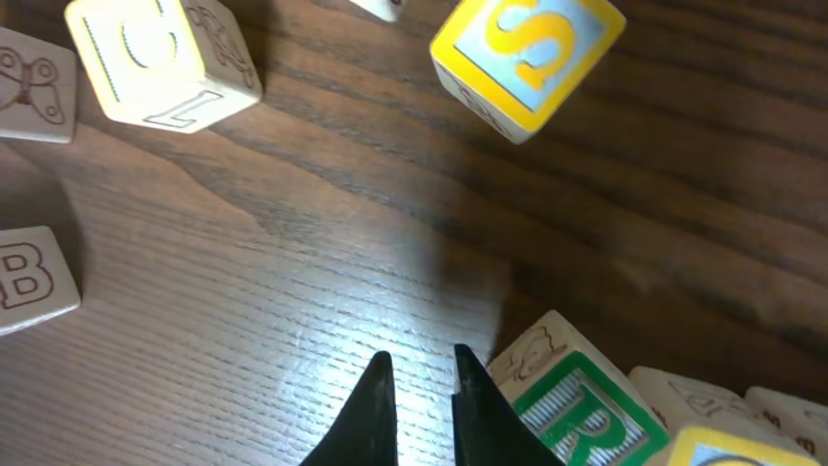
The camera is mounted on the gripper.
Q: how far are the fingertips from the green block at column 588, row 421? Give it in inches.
About 1.6 inches
